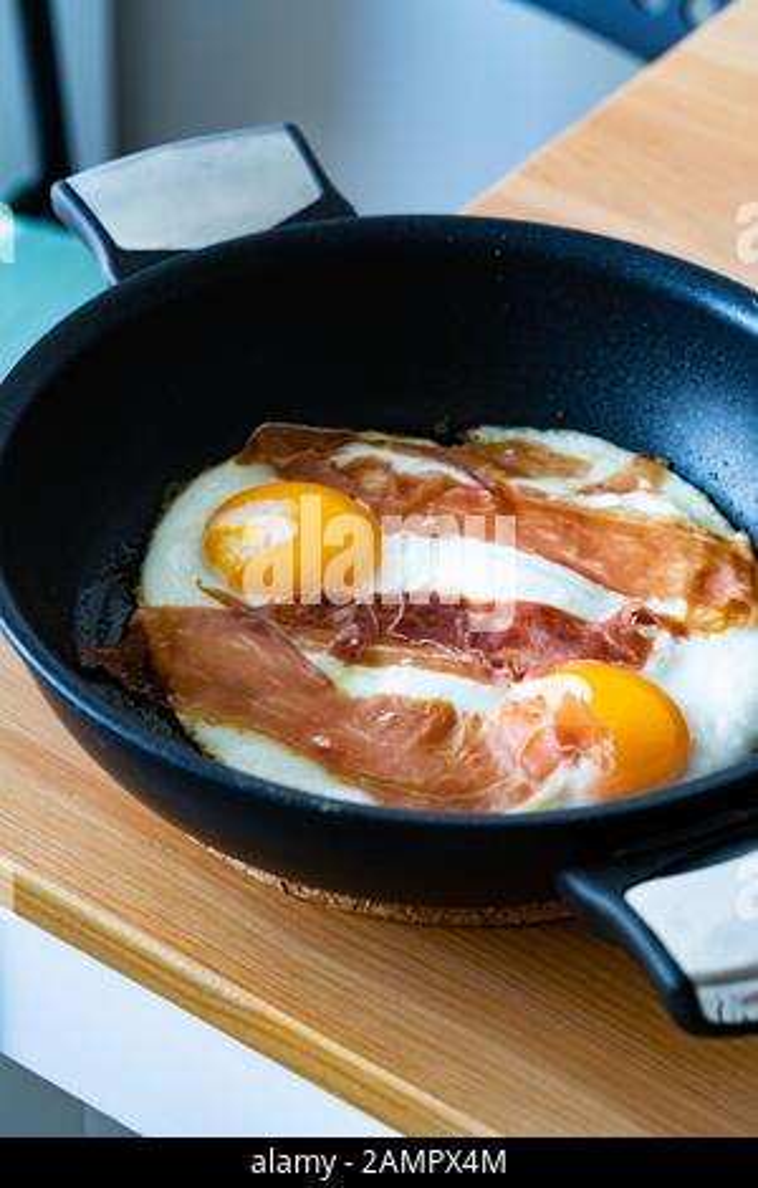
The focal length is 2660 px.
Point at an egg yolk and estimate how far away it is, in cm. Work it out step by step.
Pixel: (294, 544)
Endpoints: (205, 537), (377, 549)
Size in pixels = sqrt((377 - 205)^2 + (549 - 537)^2) = 172 px
True size: about 4.3 cm
Depth = focal length * true size / size in pixels = 2660 * 4.3 / 172 = 66.5 cm
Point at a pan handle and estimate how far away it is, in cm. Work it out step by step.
Pixel: (195, 195)
Endpoints: (61, 221), (324, 173)
Size in pixels = sqrt((324 - 61)^2 + (221 - 173)^2) = 267 px
True size: about 7.2 cm
Depth = focal length * true size / size in pixels = 2660 * 7.2 / 267 = 71.7 cm
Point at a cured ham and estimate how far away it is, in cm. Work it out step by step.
Pixel: (342, 724)
Endpoints: (94, 653), (600, 759)
Size in pixels = sqrt((600 - 94)^2 + (759 - 653)^2) = 517 px
True size: about 12.1 cm
Depth = focal length * true size / size in pixels = 2660 * 12.1 / 517 = 62.3 cm
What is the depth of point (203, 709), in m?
0.63
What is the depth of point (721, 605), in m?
0.66
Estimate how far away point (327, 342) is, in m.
0.72
